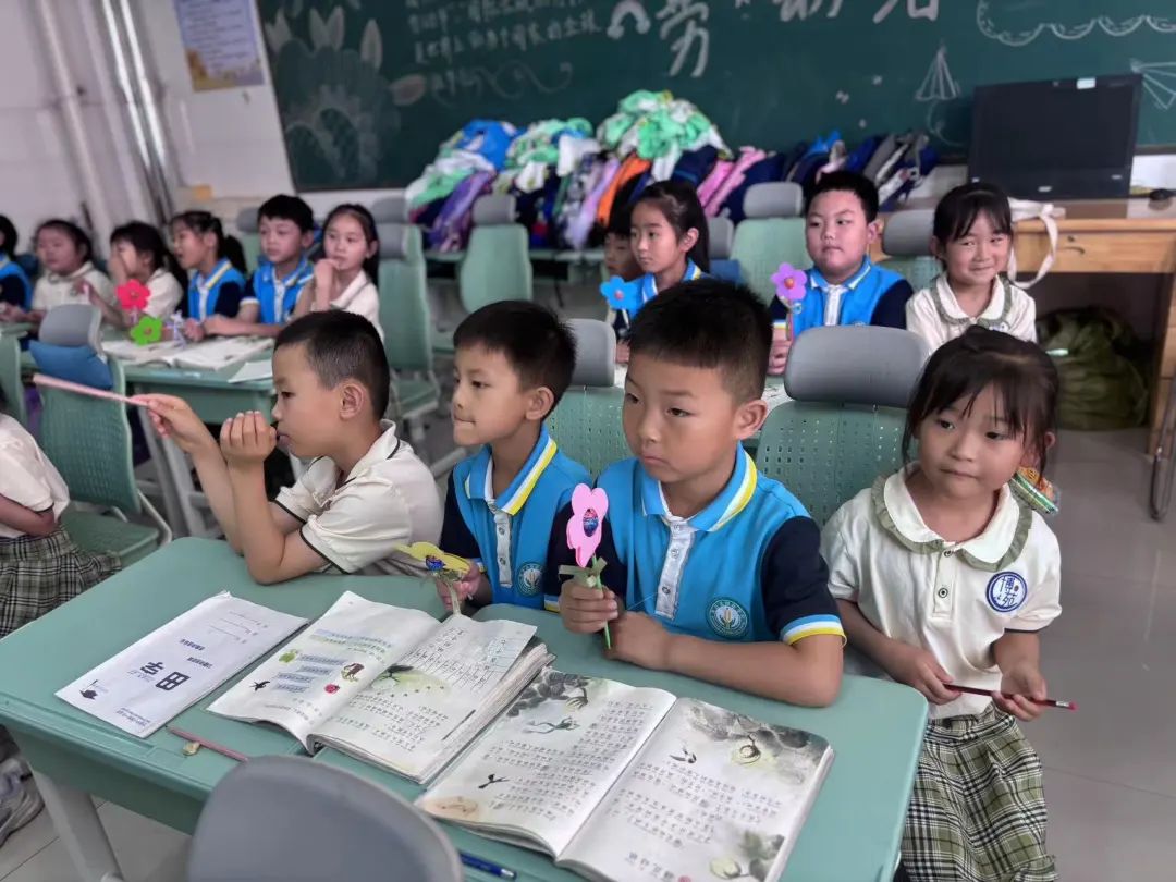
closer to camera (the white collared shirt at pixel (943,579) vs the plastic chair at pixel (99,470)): white collared shirt
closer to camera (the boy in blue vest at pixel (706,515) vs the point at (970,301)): boy in blue vest at pixel (706,515)
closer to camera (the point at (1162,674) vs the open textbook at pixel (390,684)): open textbook at pixel (390,684)
